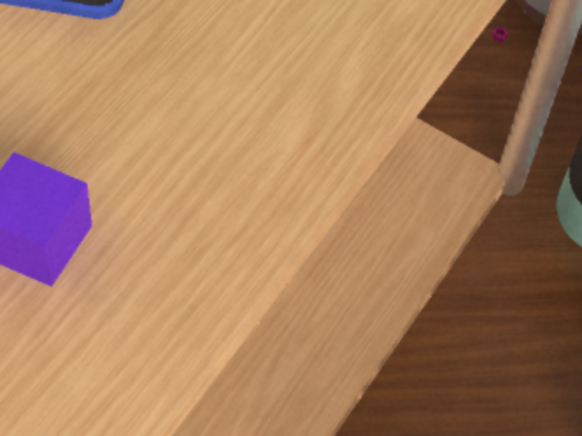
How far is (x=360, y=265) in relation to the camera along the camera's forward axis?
941mm

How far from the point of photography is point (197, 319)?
0.557m

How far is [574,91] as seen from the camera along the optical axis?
1047 mm

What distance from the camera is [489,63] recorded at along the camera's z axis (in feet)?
3.464

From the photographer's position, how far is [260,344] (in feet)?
2.976

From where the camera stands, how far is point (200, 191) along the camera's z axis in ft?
1.928

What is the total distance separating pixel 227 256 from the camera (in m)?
0.572
